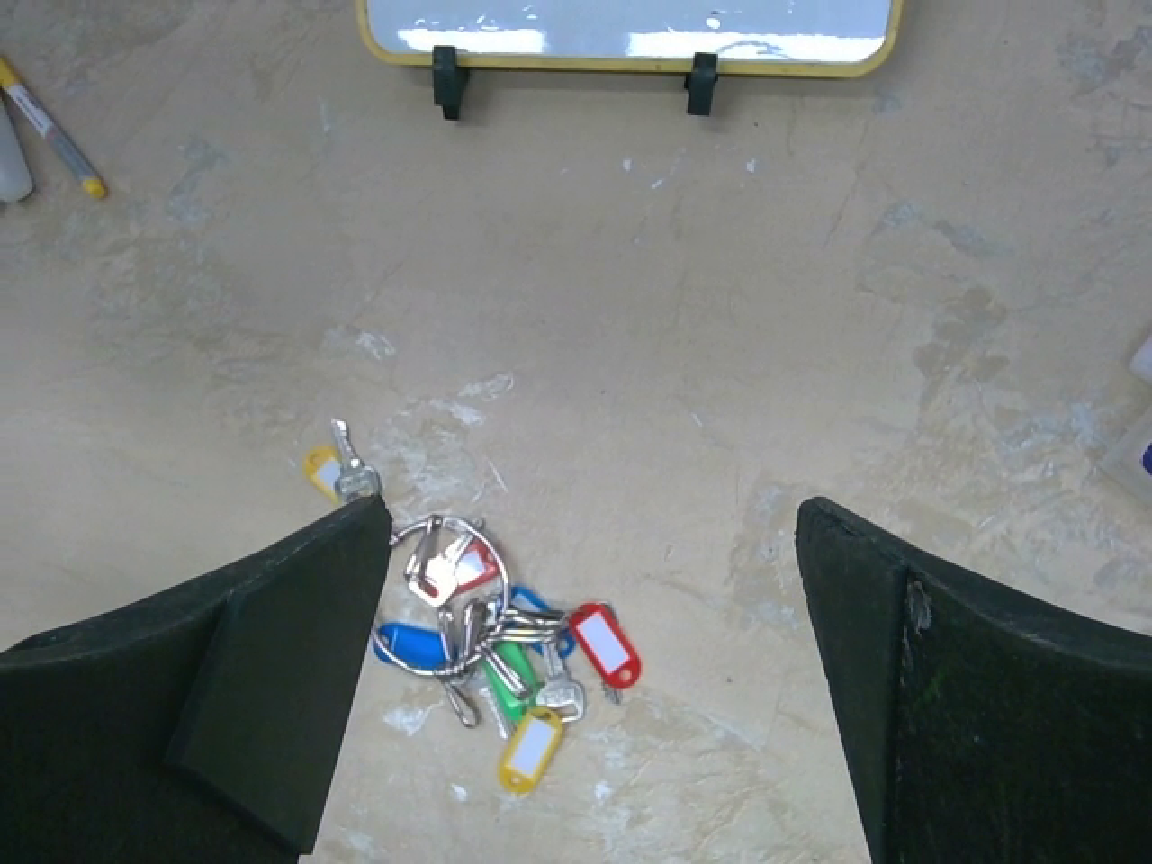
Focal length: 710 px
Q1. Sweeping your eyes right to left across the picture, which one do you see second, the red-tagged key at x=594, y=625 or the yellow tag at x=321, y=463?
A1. The yellow tag

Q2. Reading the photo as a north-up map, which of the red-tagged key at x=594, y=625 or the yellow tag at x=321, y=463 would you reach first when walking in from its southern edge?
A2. The red-tagged key

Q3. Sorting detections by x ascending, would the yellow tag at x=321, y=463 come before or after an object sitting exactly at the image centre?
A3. Before

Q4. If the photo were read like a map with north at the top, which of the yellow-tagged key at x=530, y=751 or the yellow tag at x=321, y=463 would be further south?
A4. The yellow-tagged key

